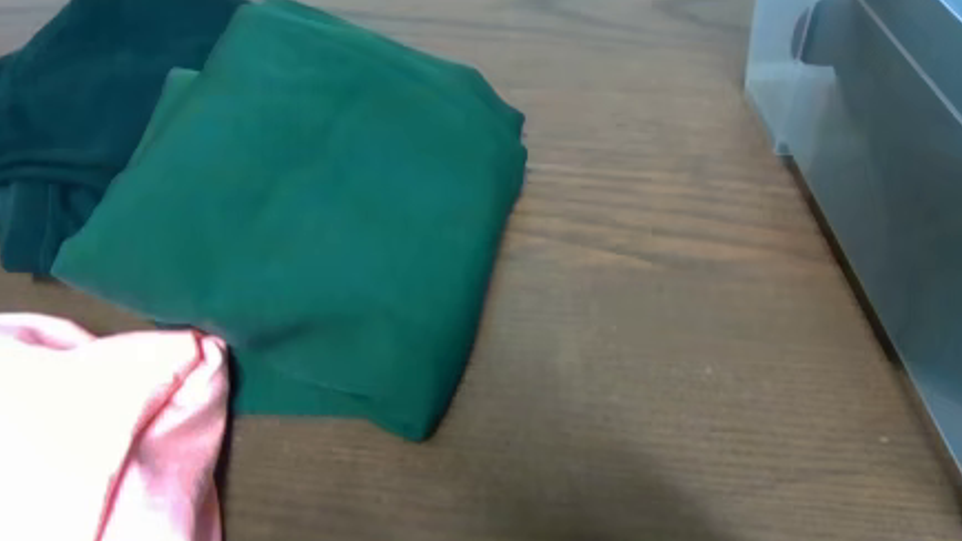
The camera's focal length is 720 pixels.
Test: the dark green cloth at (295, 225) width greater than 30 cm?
no
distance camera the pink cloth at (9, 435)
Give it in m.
0.201 m
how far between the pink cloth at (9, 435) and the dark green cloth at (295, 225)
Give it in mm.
102 mm
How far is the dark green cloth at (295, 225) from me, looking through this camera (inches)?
9.4 in
